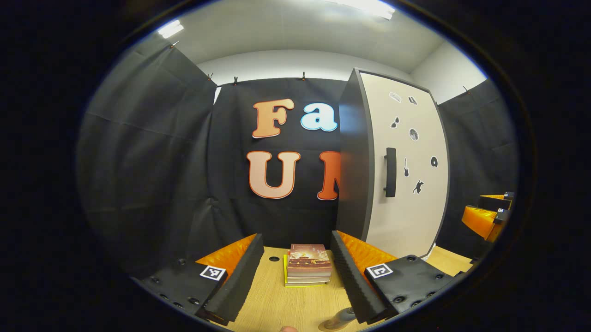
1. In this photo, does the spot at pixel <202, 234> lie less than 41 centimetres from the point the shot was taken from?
nope
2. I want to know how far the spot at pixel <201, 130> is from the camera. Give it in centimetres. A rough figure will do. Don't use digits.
seventy-nine centimetres
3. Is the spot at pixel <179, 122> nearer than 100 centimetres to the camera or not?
yep
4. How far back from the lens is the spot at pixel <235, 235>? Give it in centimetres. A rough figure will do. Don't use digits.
eighty-one centimetres
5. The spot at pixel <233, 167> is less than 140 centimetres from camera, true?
yep
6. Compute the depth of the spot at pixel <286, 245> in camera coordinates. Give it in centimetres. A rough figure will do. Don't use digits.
eighty centimetres
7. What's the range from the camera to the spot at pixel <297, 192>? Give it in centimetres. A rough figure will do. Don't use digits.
eighty centimetres
